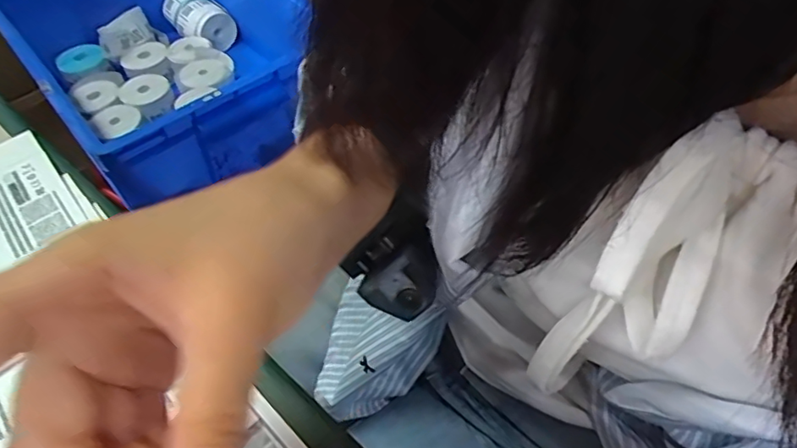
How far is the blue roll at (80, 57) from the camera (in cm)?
79.5
